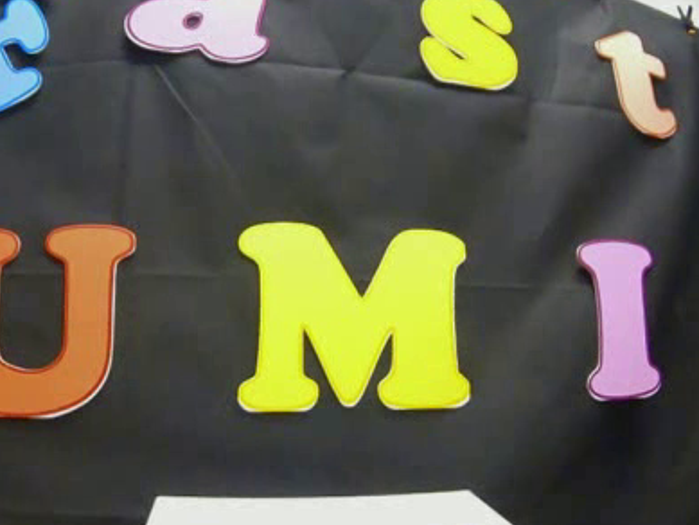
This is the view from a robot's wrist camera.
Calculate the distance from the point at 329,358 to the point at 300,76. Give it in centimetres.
49.3 cm.
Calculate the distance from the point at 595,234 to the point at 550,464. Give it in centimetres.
43.8 cm.
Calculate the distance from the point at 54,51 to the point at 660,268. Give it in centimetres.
105.9 cm.
